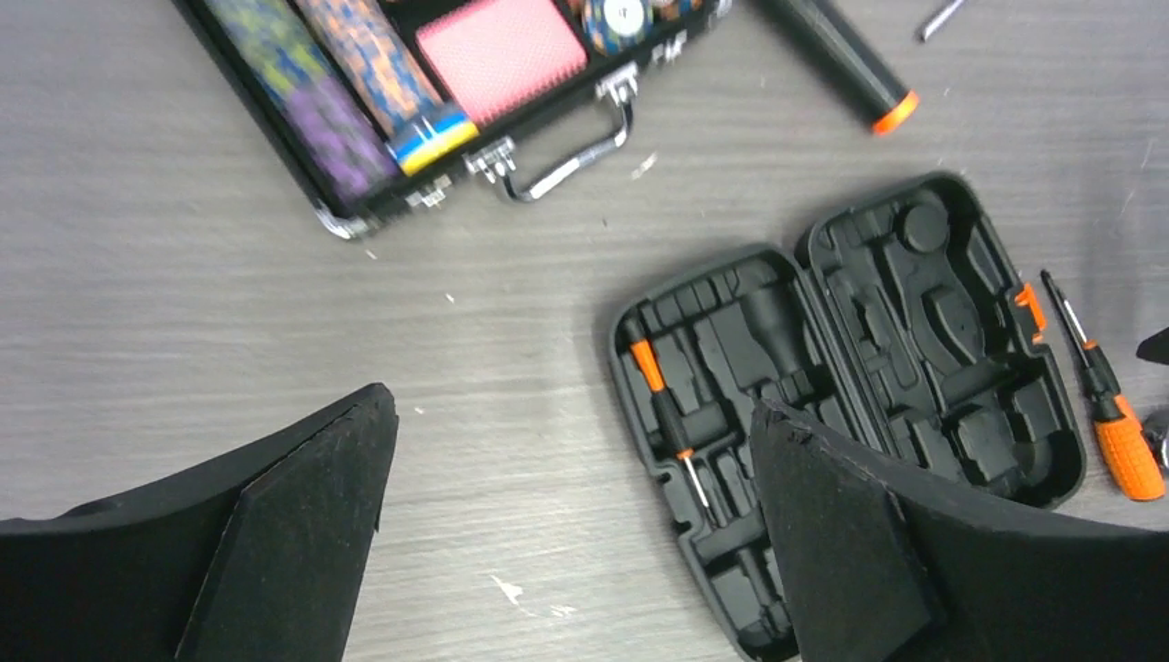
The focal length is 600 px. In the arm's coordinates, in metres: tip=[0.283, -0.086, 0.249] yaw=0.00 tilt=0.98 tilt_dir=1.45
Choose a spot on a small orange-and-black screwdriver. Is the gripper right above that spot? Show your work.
Small orange-and-black screwdriver: at (662, 407)
Where the gripper would land: (511, 397)
Gap right in the image ≈ 0.093 m
Gap up in the image ≈ -0.006 m
Image right, in the arm's axes = (cos(yaw), sin(yaw)) = (cos(0.00), sin(0.00)) = (1.000, 0.000)
Image up, in the arm's axes = (-sin(yaw), cos(yaw)) = (0.000, 1.000)
Move = gap right × image right + gap up × image up = 0.093 × (1.000, 0.000) + (-0.006) × (0.000, 1.000) = (0.093, -0.006) m
Goal = tip + move = (0.283, -0.086) + (0.093, -0.006) = (0.376, -0.092) m
Distance to move = √(0.093² + (-0.006)²) = 0.093 m
Lined up (within 0.02 m)? 0.093 ≥ 0.02, so no
